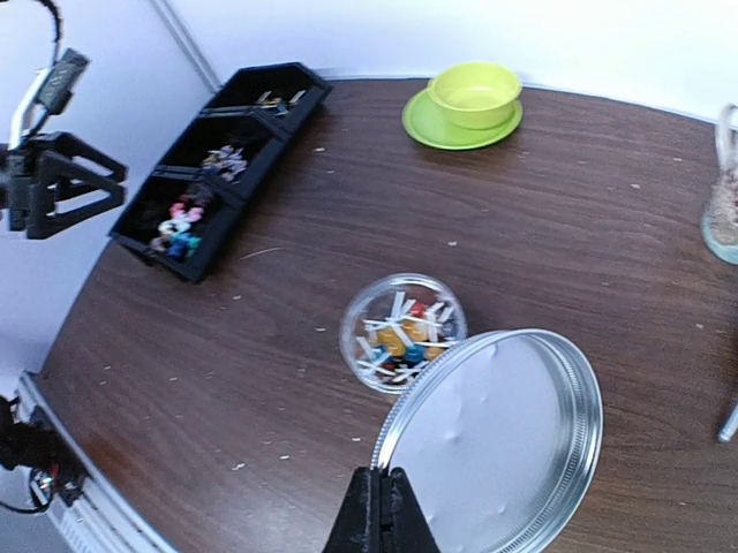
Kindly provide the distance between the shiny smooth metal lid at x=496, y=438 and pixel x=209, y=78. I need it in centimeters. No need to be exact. 91
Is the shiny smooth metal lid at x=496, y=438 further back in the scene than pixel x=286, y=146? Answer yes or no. no
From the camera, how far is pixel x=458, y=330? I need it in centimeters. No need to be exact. 29
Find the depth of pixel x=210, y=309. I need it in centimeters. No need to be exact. 44
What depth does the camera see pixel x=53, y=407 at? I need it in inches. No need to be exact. 18
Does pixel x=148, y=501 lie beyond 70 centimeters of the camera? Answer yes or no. no
